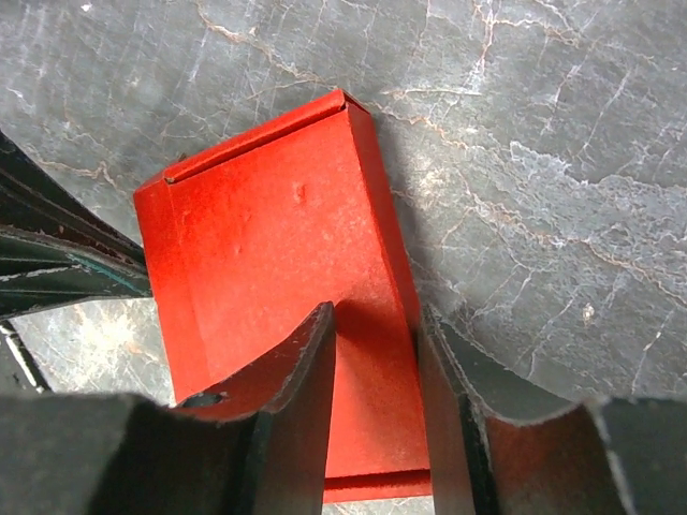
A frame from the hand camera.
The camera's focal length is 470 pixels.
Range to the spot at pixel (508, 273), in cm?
15.1 centimeters.
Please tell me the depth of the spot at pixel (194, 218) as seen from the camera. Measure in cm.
18.0 centimeters.
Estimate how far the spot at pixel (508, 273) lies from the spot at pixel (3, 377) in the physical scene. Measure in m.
0.286 meters.
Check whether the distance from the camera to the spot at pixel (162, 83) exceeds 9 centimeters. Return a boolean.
True
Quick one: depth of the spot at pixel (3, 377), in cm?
27.9 centimeters.
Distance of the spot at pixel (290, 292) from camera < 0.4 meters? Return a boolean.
True
